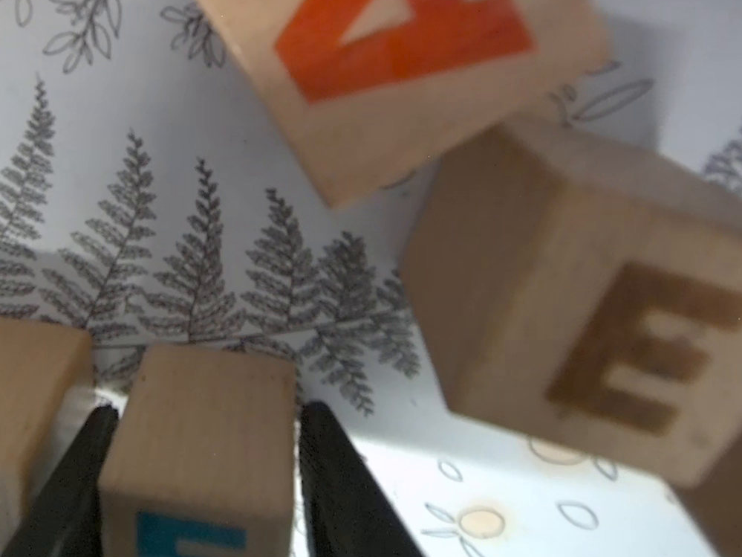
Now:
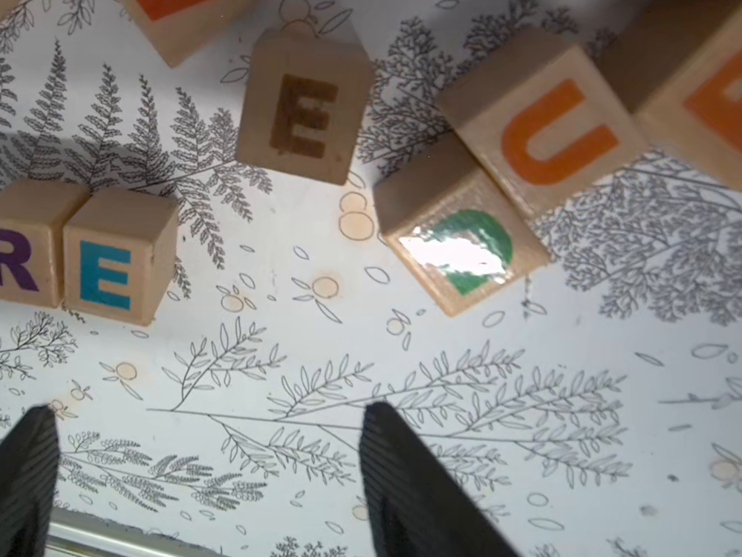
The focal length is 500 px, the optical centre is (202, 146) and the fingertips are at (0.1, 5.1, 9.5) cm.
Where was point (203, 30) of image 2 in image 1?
[435, 136]
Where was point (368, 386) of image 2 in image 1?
out of view
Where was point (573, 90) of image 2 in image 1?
out of view
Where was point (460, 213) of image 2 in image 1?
out of view
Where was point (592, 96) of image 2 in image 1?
out of view
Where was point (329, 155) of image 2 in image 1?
[681, 431]
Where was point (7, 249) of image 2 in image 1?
out of view
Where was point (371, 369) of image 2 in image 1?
out of view
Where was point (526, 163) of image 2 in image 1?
out of view
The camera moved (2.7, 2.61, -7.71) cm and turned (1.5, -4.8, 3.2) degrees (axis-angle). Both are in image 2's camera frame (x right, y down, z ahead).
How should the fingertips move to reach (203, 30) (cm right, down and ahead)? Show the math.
In image 1: (435, 136)
Lens distortion: small
With the camera's turn undone = (435, 136) rotated by (-1.5, 4.8, -3.2) degrees = (487, 134)
Shift in x = 487 - 203 = 284 px
Pixels from centre = 487 - 202 = 285 px
Depth = (focal length × move right - pixels from centre × move ahead) / shift = (500 × 2.7 - 285 × (-7.71)) / 284 = (1350 - (-2197.35)) / 284 = 3547.35 / 284 = 12.5 cm
Right of the camera ≈ 0.0 cm
Down from the camera ≈ -2.7 cm
Offset = (right, down, depth) - fingertips = (0.0, -2.7, 12.5) - (0.1, 5.1, 9.5) = (-0.1, -7.8, 3.0) cm
Is that point where the fingertips would close? no
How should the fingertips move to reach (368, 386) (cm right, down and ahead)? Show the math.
In image 1: out of view, so can't triangulate
Estimated depth ≈ 18.0 cm
Right of the camera ≈ 6.0 cm
Down from the camera ≈ 8.0 cm
Offset = (right, down, depth) - fingertips = (6.0, 8.0, 18.0) - (0.1, 5.1, 9.5) = (5.9, 2.9, 8.5) cm
Is that point where the fingertips would close? no
